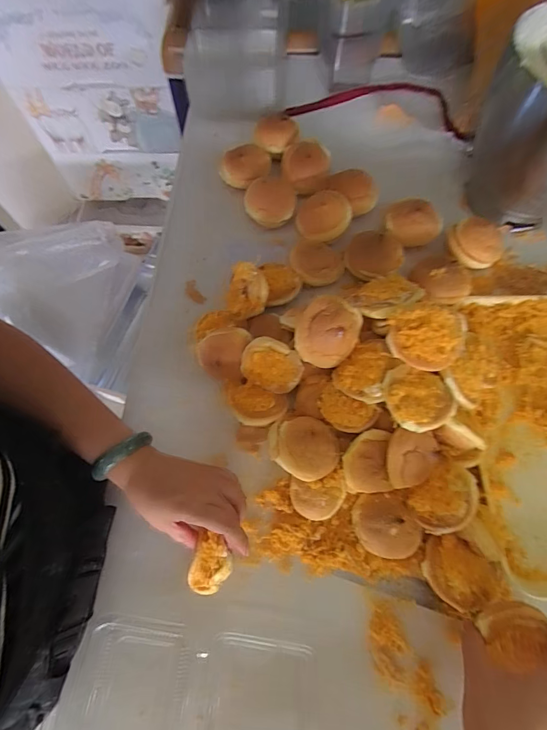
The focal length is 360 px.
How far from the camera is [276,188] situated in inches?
22.08

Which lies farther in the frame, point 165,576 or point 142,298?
point 142,298

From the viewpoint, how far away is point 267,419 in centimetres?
43.4

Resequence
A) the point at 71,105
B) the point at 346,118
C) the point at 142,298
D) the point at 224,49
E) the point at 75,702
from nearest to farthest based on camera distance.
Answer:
the point at 75,702 < the point at 224,49 < the point at 346,118 < the point at 71,105 < the point at 142,298

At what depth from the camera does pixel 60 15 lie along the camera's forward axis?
2.899 feet

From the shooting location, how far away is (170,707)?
0.38 m

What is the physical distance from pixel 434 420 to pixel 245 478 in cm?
23.9

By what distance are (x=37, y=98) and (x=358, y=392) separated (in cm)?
136.9

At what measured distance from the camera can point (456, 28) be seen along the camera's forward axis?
2.276 ft

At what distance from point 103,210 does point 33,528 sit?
1.66 meters

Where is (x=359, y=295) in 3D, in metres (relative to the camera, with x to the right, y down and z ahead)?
(0.113, -0.091, 0.469)

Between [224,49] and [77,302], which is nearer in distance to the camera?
[224,49]

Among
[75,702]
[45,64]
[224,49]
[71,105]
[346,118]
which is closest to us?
[75,702]

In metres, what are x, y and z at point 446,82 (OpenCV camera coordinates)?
(0.377, -0.613, 0.774)

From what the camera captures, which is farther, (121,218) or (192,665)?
(121,218)

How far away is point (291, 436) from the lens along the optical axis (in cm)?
41.9

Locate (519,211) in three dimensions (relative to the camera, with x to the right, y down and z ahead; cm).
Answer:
(39.3, -24.5, 56.7)

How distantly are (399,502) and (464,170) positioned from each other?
594 mm

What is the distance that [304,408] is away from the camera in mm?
454

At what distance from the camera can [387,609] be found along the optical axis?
1.317 feet

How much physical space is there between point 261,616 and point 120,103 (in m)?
1.41

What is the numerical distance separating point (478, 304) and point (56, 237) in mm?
1175

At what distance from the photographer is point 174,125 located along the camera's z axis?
118.5 centimetres
